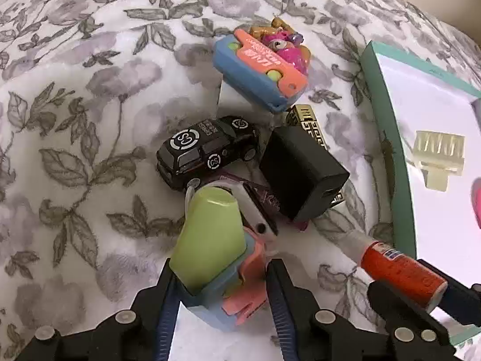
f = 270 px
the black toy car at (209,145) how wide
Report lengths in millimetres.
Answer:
33 mm
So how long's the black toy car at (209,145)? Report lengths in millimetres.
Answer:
73 mm
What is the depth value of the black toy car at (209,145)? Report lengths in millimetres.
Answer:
168 mm
